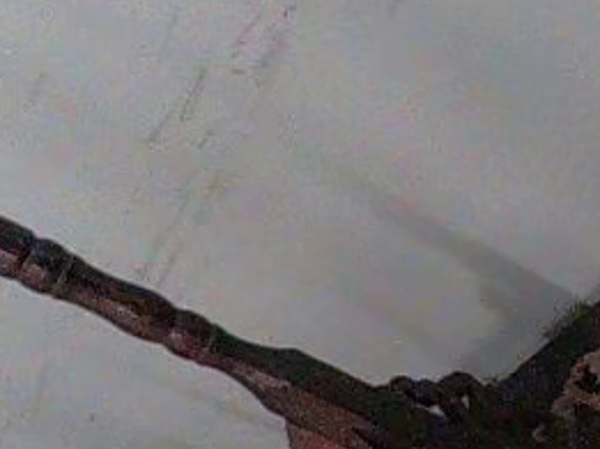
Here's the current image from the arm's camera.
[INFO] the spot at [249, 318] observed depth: 16 inches
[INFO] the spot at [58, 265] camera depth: 9 inches
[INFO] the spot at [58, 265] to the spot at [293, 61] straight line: 5 inches
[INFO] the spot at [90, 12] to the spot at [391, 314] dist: 7 inches
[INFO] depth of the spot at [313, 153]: 14 inches
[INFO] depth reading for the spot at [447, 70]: 12 inches
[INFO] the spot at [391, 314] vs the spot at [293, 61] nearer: the spot at [293, 61]
